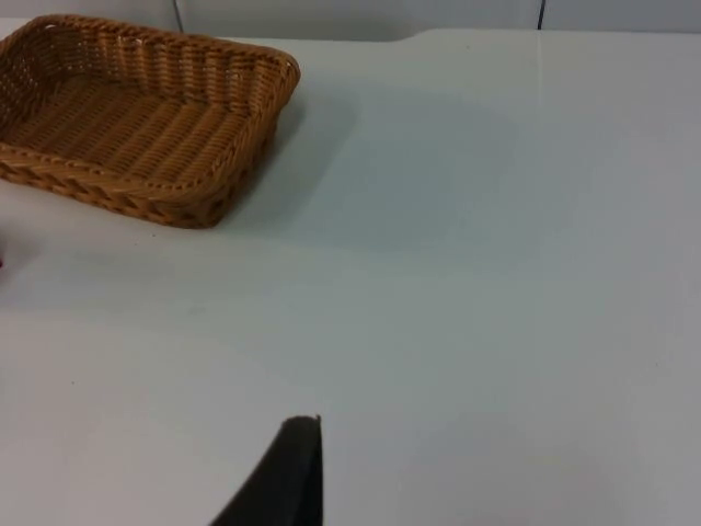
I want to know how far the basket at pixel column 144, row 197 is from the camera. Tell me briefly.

The basket at pixel column 144, row 197 has a depth from the camera of 48.9 cm.

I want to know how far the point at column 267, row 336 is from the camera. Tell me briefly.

The point at column 267, row 336 has a depth from the camera of 47.2 cm.

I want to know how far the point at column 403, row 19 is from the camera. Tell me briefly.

The point at column 403, row 19 has a depth from the camera of 72.0 cm.

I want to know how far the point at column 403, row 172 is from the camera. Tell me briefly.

The point at column 403, row 172 has a depth from the camera of 57.6 cm.

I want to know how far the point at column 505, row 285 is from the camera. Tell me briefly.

The point at column 505, row 285 has a depth from the camera of 49.0 cm.

